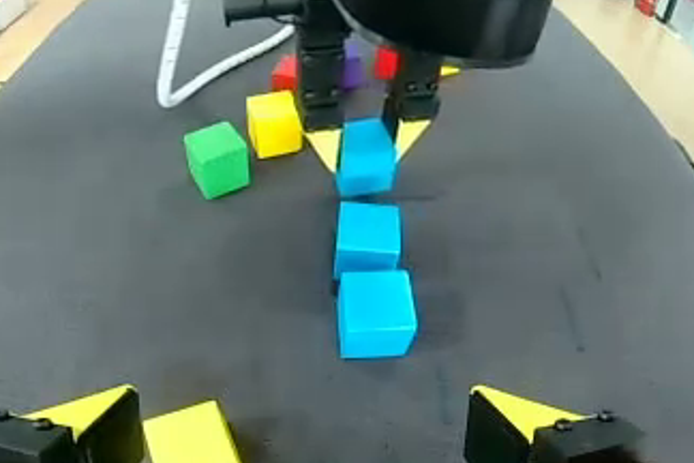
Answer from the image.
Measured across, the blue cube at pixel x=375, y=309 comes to 3.2 cm.
